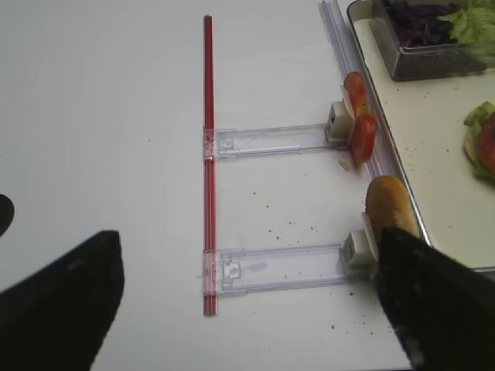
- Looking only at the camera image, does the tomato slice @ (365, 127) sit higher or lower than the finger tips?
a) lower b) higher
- b) higher
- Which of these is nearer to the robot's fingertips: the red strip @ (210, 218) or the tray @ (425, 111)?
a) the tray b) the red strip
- b) the red strip
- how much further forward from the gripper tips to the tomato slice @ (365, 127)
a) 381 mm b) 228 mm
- b) 228 mm
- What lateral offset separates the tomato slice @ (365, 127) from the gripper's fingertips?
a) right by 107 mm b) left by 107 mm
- a) right by 107 mm
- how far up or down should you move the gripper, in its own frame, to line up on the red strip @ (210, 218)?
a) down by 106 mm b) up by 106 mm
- a) down by 106 mm
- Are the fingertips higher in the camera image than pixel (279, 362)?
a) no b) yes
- b) yes
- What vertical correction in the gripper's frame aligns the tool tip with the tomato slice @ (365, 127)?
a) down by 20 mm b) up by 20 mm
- a) down by 20 mm
